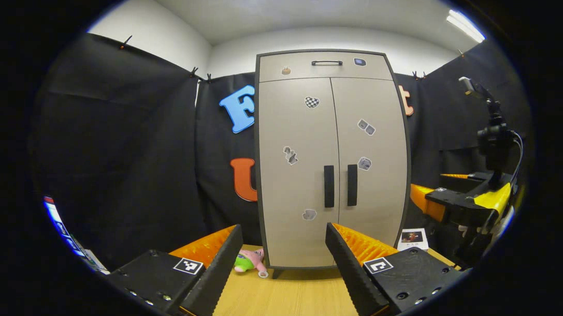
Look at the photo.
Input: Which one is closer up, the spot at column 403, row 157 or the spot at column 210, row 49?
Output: The spot at column 403, row 157.
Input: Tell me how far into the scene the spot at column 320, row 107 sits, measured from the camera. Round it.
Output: 49 cm.
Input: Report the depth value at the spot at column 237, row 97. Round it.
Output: 101 cm.
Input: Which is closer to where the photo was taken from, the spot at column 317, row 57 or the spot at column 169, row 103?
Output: The spot at column 317, row 57.
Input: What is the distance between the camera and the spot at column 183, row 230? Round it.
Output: 78 cm.
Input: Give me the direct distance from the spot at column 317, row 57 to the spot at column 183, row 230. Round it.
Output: 120 cm.
